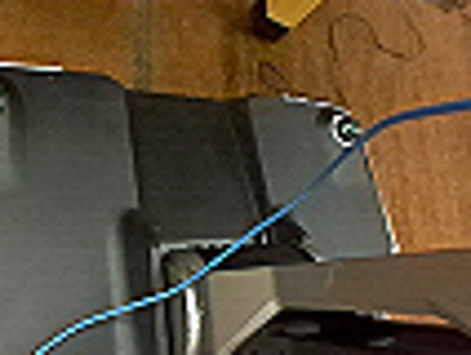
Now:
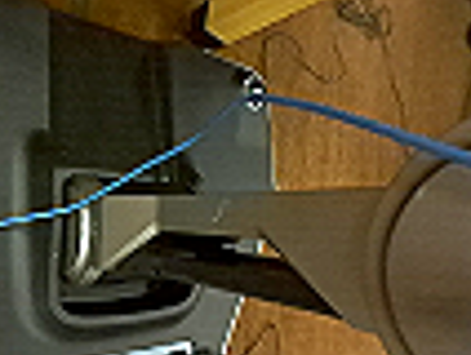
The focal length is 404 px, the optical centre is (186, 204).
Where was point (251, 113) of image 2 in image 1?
[343, 148]
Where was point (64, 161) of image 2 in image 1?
[157, 237]
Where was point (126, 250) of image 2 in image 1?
[243, 334]
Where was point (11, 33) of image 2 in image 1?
[92, 119]
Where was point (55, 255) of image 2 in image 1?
[162, 342]
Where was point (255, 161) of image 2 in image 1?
[361, 203]
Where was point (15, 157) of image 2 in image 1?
[109, 242]
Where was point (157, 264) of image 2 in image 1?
[283, 350]
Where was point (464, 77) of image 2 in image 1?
out of view
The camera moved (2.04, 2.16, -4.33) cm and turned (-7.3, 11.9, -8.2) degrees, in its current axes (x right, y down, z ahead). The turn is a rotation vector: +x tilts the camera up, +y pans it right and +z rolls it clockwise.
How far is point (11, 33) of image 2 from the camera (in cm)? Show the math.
In image 1: (92, 119)
Lens distortion: small
With the camera's turn undone = (92, 119) rotated by (7.3, -11.9, 8.2) degrees = (11, 34)
Parallax in y = 34 − 33 = 1 px, too small to triangulate
Estimated depth ≈ 47.6 cm
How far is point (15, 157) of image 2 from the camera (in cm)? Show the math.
In image 1: (109, 242)
Lens distortion: small
With the camera's turn undone = (109, 242) rotated by (7.3, -11.9, 8.2) degrees = (16, 173)
Parallax in y = 173 − 157 = 16 px
Pixels from centre = 173 − 204 = -31 px
Depth = (focal length × move down − pixels from centre × move ahead) / parallax = (404 × 2.16 − (-31) × (-4.33)) / 16 = (872.64 − 134.23) / 16 = 738.41 / 16 = 46.2 cm
